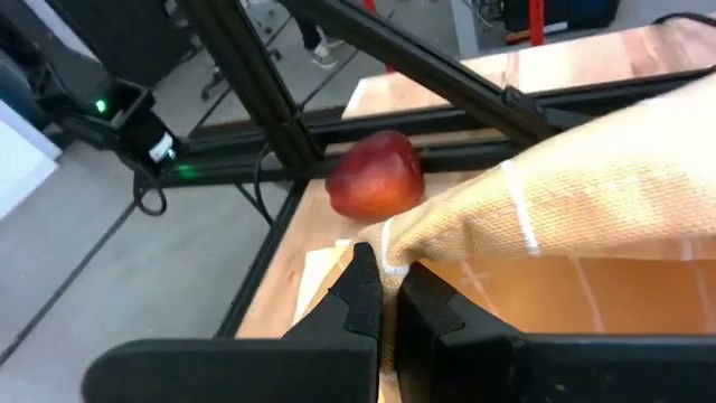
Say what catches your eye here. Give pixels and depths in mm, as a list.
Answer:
- red apple [376,174]: 270 mm
- tan towel [394,237]: 97 mm

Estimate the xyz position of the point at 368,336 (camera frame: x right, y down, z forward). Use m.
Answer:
(0.002, 0.022, 0.059)

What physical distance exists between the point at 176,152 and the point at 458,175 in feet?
1.221

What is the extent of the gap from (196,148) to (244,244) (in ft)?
3.504

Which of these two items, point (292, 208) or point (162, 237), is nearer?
point (292, 208)

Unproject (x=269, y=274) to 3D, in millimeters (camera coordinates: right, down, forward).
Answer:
(-75, 64, 316)

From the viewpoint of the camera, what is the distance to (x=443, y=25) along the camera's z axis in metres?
2.174

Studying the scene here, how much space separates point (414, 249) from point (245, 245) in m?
1.470

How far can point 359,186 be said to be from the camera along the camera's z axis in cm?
27.2

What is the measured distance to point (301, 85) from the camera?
86.38 inches

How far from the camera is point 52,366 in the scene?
1.406m

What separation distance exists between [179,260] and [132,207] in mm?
676

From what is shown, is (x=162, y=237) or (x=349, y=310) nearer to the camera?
(x=349, y=310)

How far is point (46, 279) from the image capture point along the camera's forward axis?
184.8 centimetres

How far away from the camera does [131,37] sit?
3.009m

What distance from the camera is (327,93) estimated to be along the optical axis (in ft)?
6.721

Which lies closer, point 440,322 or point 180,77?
point 440,322

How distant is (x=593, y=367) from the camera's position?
0.037 meters
